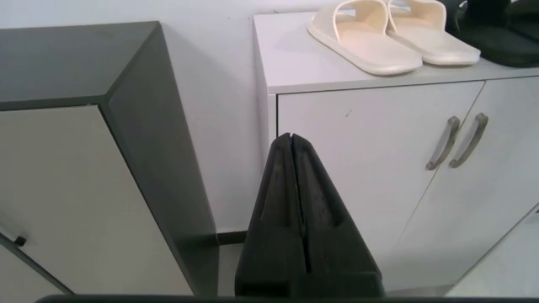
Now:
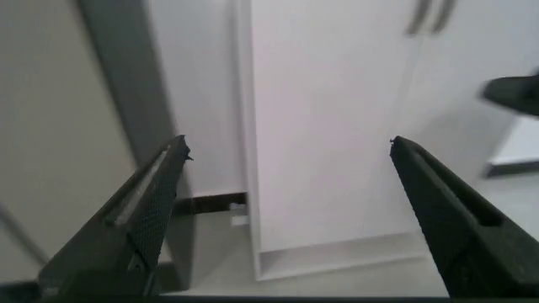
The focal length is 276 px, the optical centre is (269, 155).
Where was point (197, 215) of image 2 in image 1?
[220, 247]
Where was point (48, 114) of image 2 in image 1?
[95, 217]
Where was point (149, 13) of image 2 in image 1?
[178, 87]
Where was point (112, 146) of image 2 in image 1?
[149, 236]
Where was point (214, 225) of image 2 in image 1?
[235, 258]
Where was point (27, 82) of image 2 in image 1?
[78, 197]
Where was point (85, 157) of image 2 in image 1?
[125, 244]
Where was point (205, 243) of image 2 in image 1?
[228, 277]
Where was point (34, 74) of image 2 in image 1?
[84, 192]
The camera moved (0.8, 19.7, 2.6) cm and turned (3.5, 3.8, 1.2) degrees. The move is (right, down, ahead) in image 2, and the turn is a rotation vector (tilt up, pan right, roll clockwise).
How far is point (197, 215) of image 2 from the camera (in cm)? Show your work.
In image 1: (220, 247)
Lens distortion: small
With the camera's turn undone = (220, 247) rotated by (-3.5, -3.8, -1.2) degrees = (202, 269)
Shift in y = 269 - 215 = 54 px
Pixels from centre = 269 - 155 = 114 px
Depth = (focal length * move down - pixels from centre * move ahead) / shift = (276 * 19.7 - 114 * 2.6) / 54 = (5437.2 - 296.4) / 54 = 5140.8 / 54 = 95.2 cm
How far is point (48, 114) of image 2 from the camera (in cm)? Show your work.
In image 1: (95, 217)
Lens distortion: small
With the camera's turn undone = (95, 217) rotated by (-3.5, -3.8, -1.2) degrees = (67, 242)
Shift in y = 242 - 114 = 128 px
Pixels from centre = 242 - 155 = 87 px
Depth = (focal length * move down - pixels from centre * move ahead) / shift = (276 * 19.7 - 87 * 2.6) / 128 = (5437.2 - 226.2) / 128 = 5211 / 128 = 40.7 cm
